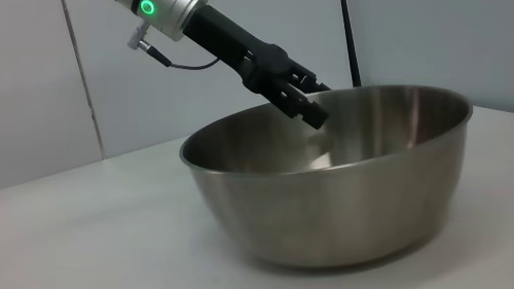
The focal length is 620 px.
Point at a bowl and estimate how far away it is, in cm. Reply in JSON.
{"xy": [349, 192], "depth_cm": 39.3}
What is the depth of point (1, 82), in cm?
80.5
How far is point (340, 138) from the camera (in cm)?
58.9
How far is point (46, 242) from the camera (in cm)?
60.3
